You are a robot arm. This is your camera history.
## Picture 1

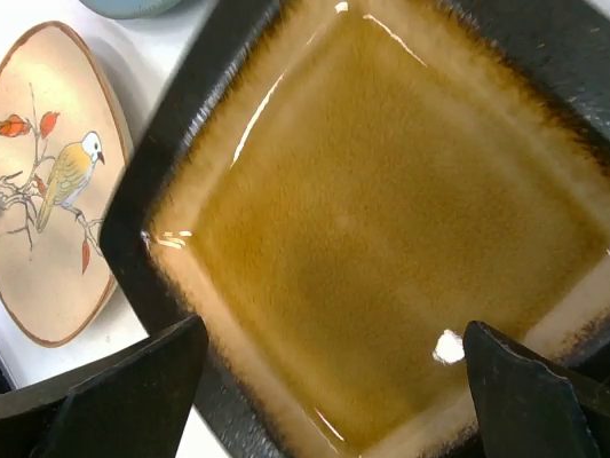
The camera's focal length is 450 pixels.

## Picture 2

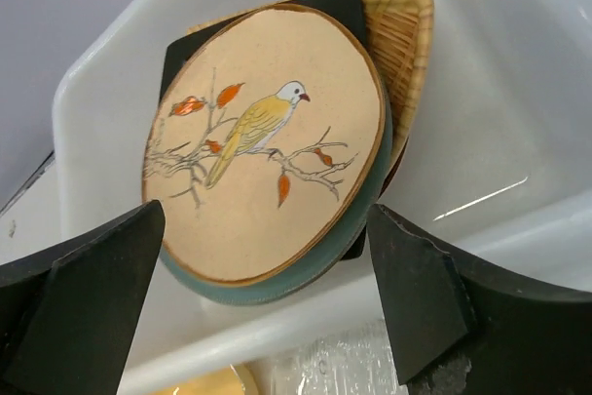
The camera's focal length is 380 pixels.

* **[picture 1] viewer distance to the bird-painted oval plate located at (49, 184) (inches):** 12.1
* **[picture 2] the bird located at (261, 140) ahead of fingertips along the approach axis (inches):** 4.2
